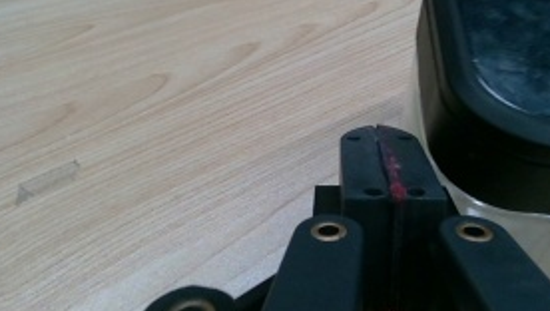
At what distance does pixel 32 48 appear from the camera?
0.234m

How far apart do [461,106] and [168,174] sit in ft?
0.435

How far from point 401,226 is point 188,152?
0.397ft

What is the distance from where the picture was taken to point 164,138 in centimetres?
18.9

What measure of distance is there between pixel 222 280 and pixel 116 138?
3.20 inches

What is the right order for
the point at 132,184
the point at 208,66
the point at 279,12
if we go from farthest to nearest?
the point at 279,12 → the point at 208,66 → the point at 132,184

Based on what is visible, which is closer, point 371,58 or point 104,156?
point 104,156

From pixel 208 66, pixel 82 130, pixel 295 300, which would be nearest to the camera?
pixel 295 300

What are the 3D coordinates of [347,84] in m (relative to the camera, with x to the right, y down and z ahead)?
(0.036, -0.035, 0.208)

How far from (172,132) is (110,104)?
0.115 ft

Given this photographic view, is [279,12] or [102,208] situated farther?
[279,12]

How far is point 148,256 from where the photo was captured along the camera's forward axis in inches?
6.03

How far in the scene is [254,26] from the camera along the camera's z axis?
0.243 m

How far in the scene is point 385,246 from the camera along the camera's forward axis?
0.080m

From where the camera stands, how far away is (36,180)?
17.7cm

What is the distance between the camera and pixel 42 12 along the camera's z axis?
25.7 cm

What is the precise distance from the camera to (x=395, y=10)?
0.253 m

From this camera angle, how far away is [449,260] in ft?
0.216

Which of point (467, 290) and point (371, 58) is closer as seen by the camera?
point (467, 290)

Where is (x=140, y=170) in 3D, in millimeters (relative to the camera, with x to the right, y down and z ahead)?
(-52, 6, 178)

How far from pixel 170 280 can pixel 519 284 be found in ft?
0.376

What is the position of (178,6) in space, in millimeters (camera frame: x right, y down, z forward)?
(-56, -87, 259)

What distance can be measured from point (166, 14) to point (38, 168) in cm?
11.5
